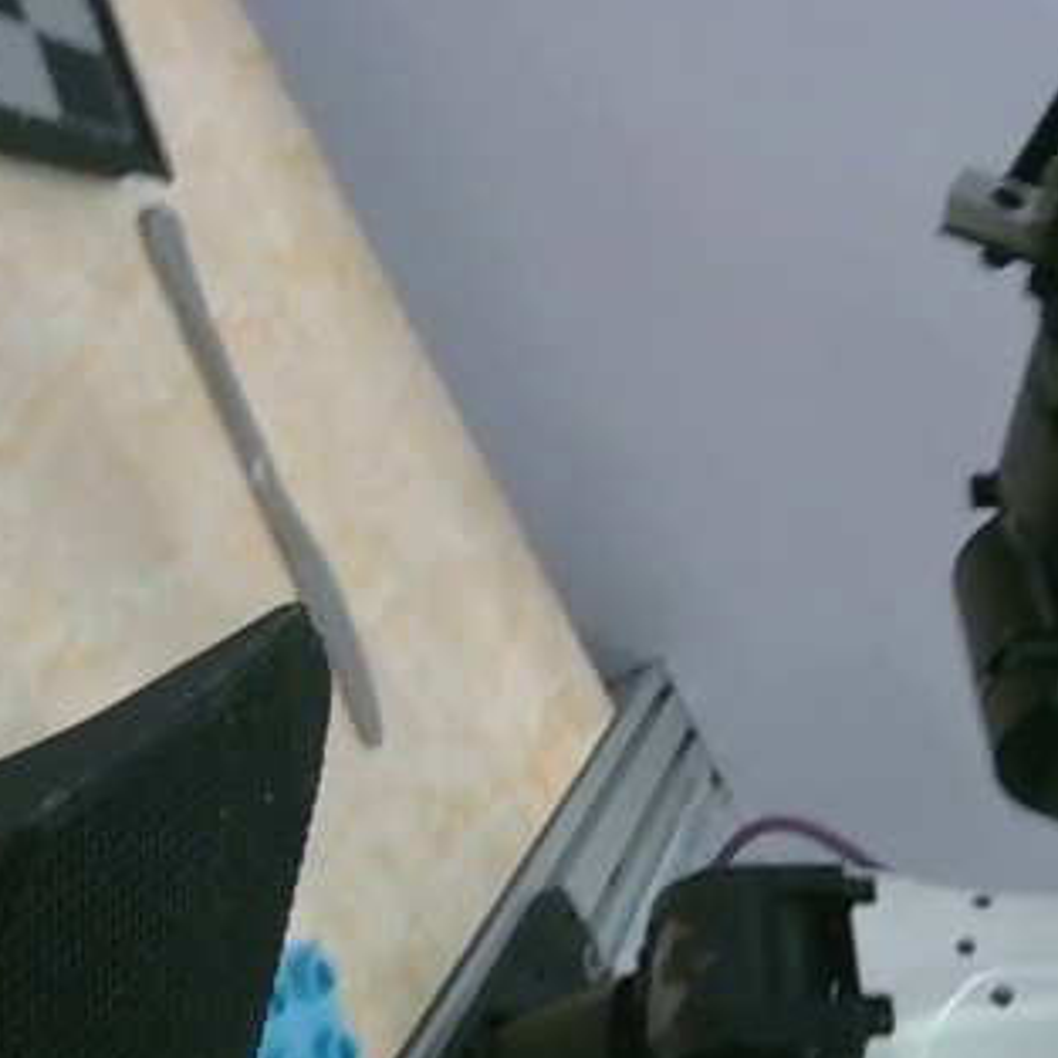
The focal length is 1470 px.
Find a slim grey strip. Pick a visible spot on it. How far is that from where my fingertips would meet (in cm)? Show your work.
Where the fingertips would meet: pixel (730, 643), depth ≈ 14.9 cm
Slim grey strip: pixel (163, 231), depth ≈ 56.8 cm
Ahead = object depth - fingertip depth = 56.8 - 14.9 = 41.9 cm
Right of the fingertips ≈ -22.1 cm
Down from the fingertips ≈ -10.6 cm
Total distance = sqrt(ahead^2 + right^2 + down^2) = sqrt(41.9^2 + (-22.1)^2 + (-10.6)^2) = 48.5 cm
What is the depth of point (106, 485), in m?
0.485
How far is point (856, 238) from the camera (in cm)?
73.5
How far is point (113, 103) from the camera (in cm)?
53.8
